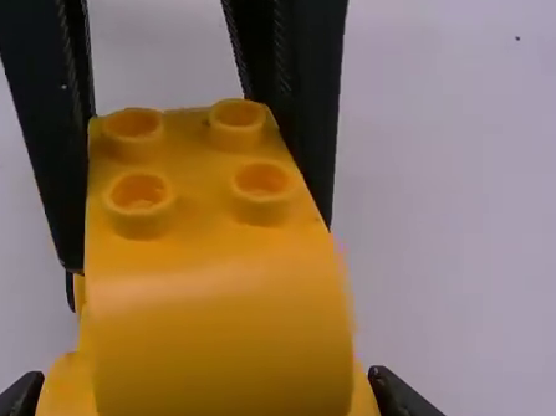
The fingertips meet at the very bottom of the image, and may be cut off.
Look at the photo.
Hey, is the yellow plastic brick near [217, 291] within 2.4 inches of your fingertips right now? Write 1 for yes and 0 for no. 1
